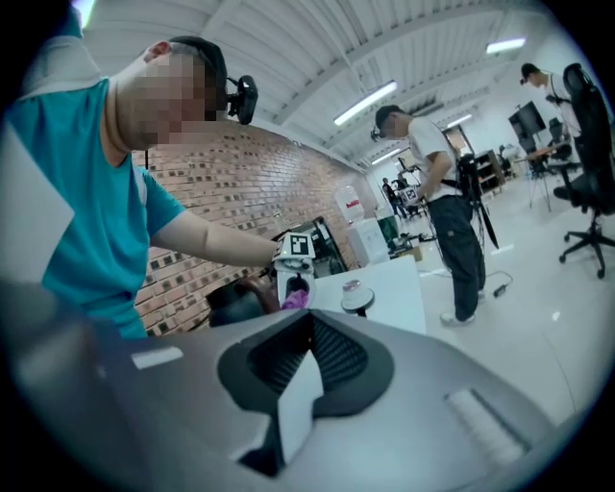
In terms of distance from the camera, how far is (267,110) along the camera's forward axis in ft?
5.512

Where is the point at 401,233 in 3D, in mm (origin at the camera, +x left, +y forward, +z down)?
(-1899, 2680, -116)

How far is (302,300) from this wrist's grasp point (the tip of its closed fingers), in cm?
19.1

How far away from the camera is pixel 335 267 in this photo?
0.942 meters

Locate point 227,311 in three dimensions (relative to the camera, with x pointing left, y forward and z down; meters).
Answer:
(0.144, 0.224, 0.129)

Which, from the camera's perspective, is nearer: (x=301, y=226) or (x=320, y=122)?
(x=301, y=226)

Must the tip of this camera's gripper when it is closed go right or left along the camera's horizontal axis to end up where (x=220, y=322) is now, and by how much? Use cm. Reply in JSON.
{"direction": "left", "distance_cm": 15.1}

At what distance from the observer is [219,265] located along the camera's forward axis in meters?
0.790

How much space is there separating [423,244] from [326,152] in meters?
2.626

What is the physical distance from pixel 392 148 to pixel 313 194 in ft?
14.302

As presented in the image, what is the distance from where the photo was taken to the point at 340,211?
2.355m

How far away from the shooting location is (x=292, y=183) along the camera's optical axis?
1.608 m

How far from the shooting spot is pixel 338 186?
2.700m

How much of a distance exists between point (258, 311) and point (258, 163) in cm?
141.8

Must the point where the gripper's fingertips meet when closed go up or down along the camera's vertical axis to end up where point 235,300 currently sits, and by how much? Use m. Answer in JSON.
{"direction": "down", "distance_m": 0.056}

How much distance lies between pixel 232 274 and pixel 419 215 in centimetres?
508.6

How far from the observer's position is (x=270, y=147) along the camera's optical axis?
1.514m

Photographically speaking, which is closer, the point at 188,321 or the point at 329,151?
the point at 188,321

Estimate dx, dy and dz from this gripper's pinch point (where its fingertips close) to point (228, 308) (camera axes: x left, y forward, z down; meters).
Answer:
(0.136, 0.119, 0.071)

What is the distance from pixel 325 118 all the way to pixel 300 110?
2.814 feet

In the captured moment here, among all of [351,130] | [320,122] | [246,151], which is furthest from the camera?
[351,130]

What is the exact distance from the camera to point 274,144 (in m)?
1.591

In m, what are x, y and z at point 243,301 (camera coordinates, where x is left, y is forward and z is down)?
(0.118, 0.240, 0.112)

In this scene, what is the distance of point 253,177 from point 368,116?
9.757ft

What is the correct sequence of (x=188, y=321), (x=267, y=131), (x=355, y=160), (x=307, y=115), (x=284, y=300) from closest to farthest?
(x=284, y=300)
(x=188, y=321)
(x=267, y=131)
(x=307, y=115)
(x=355, y=160)

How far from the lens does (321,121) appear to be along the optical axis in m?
2.341

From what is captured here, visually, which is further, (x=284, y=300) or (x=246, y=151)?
(x=246, y=151)
